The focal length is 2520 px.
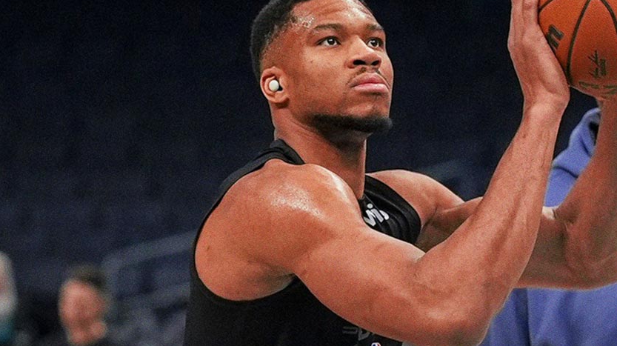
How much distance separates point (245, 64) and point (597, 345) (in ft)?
59.7

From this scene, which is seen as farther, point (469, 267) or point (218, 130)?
point (218, 130)

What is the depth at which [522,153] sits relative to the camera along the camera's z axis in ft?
15.9

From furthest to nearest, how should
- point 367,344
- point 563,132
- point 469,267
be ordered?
1. point 563,132
2. point 367,344
3. point 469,267

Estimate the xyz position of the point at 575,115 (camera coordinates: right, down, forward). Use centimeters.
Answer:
(242, -52, 2280)

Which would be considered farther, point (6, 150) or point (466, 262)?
point (6, 150)

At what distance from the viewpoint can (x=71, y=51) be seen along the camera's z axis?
25208mm

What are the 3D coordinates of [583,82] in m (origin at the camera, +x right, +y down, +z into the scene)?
(0.57, -0.19, 5.21)

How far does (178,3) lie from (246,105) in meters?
1.50

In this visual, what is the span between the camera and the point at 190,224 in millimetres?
23482

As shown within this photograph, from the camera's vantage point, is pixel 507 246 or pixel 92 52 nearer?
pixel 507 246

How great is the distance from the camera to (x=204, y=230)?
5.46 meters

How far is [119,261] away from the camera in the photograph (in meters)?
22.4

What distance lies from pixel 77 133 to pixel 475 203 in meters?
18.3

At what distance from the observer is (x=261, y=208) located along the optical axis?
16.9 feet

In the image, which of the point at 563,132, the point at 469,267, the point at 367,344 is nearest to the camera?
the point at 469,267

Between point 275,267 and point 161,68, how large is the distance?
20209 mm

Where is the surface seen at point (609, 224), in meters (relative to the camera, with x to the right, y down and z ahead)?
(0.71, 0.12, 5.92)

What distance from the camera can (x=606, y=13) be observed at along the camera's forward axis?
16.8ft

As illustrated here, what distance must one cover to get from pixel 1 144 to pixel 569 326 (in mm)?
17720

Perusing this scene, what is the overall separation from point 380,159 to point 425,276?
19.6 m

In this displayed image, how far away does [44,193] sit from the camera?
23.9 m

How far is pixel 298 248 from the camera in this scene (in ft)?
16.4
